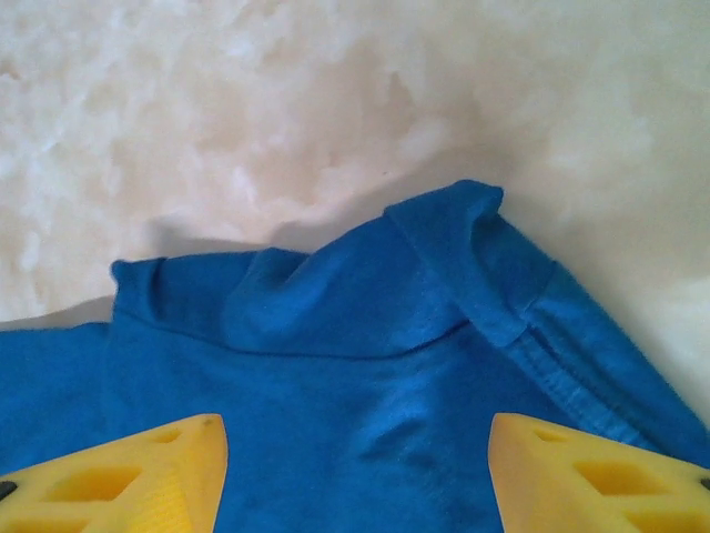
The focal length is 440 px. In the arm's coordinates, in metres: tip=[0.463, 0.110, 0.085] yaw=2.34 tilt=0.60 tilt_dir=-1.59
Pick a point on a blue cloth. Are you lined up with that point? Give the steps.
Blue cloth: pixel (358, 363)
Going straight down, the gripper lands at: (431, 371)
Gap right in the image ≈ -0.025 m
Gap up in the image ≈ 0.001 m
Image right, in the arm's axes = (cos(yaw), sin(yaw)) = (cos(2.34), sin(2.34)) = (-0.696, 0.718)
Image up, in the arm's axes = (-sin(yaw), cos(yaw)) = (-0.718, -0.696)
Move = gap right × image right + gap up × image up = -0.025 × (-0.696, 0.718) + 0.001 × (-0.718, -0.696) = (0.017, -0.019) m
Target = tip + move = (0.463, 0.110) + (0.017, -0.019) = (0.480, 0.091) m
Length of the move = √(0.017² + (-0.019)²) = 0.025 m
Lined up (within 0.02 m)? 0.025 ≥ 0.02, so no
